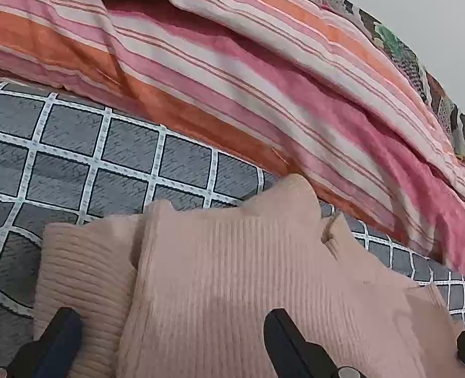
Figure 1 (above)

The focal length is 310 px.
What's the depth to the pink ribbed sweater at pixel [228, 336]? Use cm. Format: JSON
{"answer_cm": 12.5}

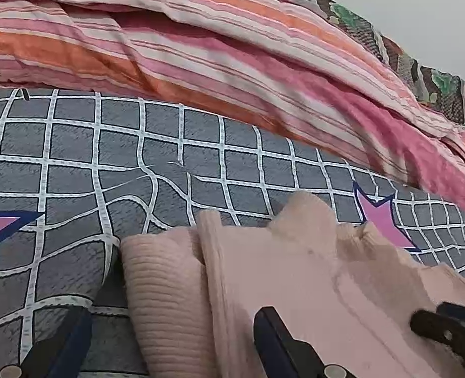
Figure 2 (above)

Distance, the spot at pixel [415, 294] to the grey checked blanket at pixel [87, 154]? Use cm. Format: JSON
{"answer_cm": 31.3}

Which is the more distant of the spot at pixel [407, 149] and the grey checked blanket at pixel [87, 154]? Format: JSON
{"answer": "spot at pixel [407, 149]"}

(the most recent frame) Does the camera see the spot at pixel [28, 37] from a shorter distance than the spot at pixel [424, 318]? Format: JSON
{"answer": false}

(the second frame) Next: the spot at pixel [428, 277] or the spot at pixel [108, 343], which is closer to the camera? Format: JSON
{"answer": "spot at pixel [108, 343]"}

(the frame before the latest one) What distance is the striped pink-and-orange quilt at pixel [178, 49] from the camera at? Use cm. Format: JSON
{"answer_cm": 24.2}

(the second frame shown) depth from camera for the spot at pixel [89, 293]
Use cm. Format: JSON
{"answer_cm": 12.1}

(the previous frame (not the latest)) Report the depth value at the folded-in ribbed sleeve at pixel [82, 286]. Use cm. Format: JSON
{"answer_cm": 11.2}

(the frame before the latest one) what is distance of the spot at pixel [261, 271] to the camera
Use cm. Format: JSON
{"answer_cm": 16.0}

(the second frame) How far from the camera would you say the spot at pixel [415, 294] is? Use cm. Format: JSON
{"answer_cm": 23.2}

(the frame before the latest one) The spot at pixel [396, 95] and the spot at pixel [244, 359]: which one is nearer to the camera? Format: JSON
{"answer": "spot at pixel [244, 359]"}

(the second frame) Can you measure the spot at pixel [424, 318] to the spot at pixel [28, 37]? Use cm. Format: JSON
{"answer_cm": 47.9}

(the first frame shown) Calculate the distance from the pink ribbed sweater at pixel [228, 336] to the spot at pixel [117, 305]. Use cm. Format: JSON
{"answer_cm": 5.0}

